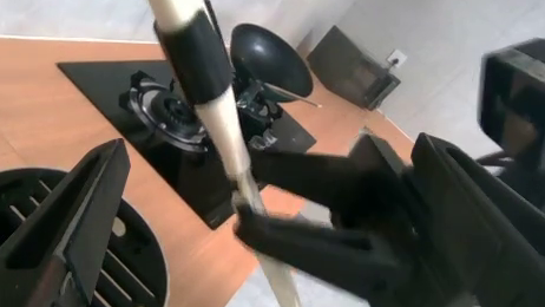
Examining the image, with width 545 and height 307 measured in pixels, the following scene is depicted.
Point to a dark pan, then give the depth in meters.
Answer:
[267, 58], 1.159 meters

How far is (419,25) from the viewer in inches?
74.00

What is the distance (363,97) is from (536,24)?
0.740 m

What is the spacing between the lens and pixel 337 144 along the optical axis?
1325mm

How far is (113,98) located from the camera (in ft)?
2.261

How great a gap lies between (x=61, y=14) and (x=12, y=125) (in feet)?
0.867

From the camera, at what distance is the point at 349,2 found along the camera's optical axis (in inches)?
77.60

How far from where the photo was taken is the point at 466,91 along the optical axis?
72.24 inches

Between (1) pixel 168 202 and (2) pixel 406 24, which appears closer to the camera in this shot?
(1) pixel 168 202

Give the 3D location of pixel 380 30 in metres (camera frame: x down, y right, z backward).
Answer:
(-0.605, 0.526, -1.957)

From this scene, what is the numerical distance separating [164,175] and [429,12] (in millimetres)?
1665

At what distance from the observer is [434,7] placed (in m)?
1.839

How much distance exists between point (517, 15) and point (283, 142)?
1.312 m

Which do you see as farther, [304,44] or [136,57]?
[304,44]

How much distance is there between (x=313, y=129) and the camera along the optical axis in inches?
50.48

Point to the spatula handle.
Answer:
[184, 14]

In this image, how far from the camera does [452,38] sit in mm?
1828

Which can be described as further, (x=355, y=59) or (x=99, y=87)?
(x=355, y=59)

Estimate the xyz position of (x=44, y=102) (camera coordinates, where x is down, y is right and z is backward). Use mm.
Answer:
(-81, -360, -582)
